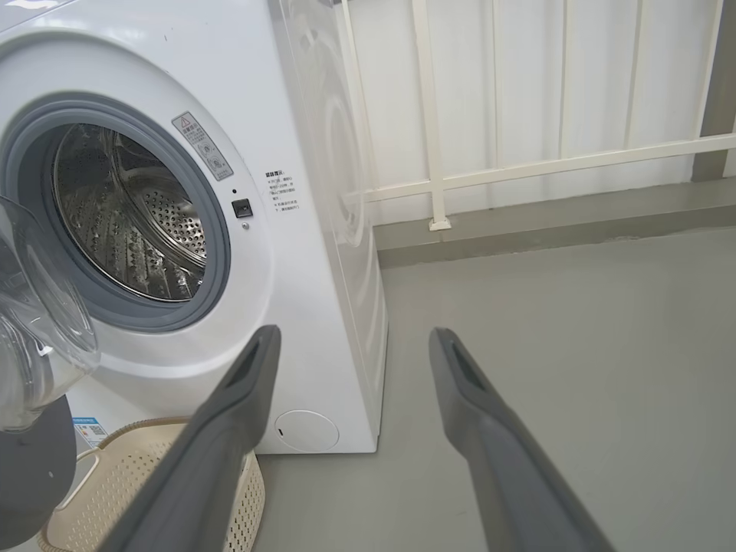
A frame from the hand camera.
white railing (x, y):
(429, 115)
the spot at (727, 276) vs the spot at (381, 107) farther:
the spot at (381, 107)
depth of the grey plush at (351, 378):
not in this picture
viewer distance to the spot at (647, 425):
59.9 cm
